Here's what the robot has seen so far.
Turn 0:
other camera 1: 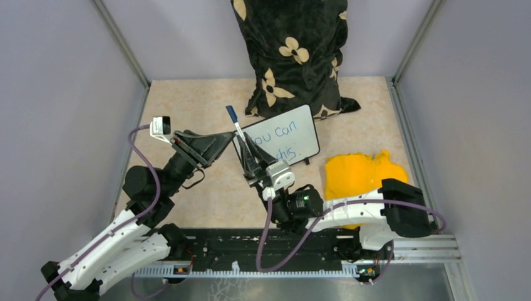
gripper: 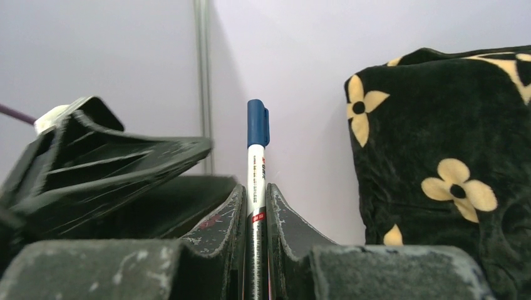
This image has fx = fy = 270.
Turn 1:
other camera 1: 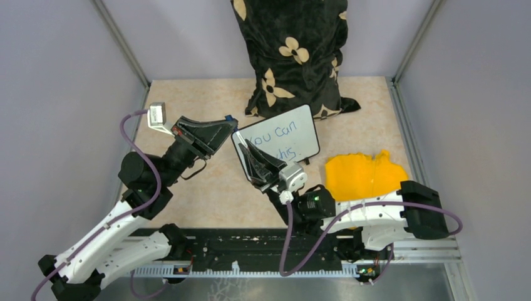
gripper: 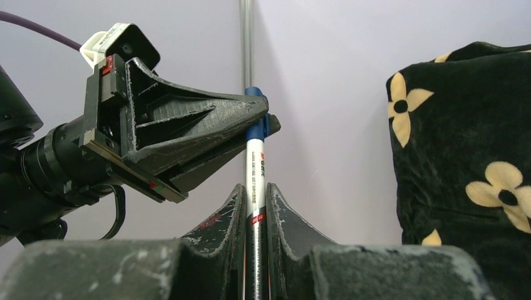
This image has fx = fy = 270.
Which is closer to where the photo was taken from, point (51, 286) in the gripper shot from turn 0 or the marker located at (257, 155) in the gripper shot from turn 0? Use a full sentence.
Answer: Weighing point (51, 286) in the gripper shot from turn 0 against the marker located at (257, 155) in the gripper shot from turn 0 for camera distance, the nearer is point (51, 286) in the gripper shot from turn 0.
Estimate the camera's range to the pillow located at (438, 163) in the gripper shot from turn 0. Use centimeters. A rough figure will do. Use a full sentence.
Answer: The pillow located at (438, 163) in the gripper shot from turn 0 lies at roughly 44 cm from the camera.
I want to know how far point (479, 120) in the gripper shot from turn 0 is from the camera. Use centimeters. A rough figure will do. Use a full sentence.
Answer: The estimated depth of point (479, 120) in the gripper shot from turn 0 from the camera is 43 cm.
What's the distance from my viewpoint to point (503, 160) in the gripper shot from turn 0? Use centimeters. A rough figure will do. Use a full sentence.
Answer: Point (503, 160) in the gripper shot from turn 0 has a depth from the camera of 41 cm.
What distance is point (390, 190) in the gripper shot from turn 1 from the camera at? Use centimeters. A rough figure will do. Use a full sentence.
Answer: The scene depth at point (390, 190) in the gripper shot from turn 1 is 72 cm.
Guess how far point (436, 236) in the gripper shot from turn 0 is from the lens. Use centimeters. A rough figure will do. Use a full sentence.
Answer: The range from the camera to point (436, 236) in the gripper shot from turn 0 is 44 cm.
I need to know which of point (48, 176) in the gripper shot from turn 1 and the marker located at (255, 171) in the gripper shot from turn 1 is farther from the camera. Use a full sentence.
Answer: Between point (48, 176) in the gripper shot from turn 1 and the marker located at (255, 171) in the gripper shot from turn 1, the object deeper in the scene is point (48, 176) in the gripper shot from turn 1.
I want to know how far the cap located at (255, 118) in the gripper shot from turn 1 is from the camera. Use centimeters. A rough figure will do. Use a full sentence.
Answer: Along the camera's viewing axis, the cap located at (255, 118) in the gripper shot from turn 1 is 16 cm out.
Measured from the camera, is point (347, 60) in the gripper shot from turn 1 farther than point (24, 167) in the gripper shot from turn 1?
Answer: Yes
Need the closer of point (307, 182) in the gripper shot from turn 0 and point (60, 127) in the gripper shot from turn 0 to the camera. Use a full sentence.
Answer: Between point (307, 182) in the gripper shot from turn 0 and point (60, 127) in the gripper shot from turn 0, the one closer to the camera is point (60, 127) in the gripper shot from turn 0.
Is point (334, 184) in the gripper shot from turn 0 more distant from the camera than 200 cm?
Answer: No
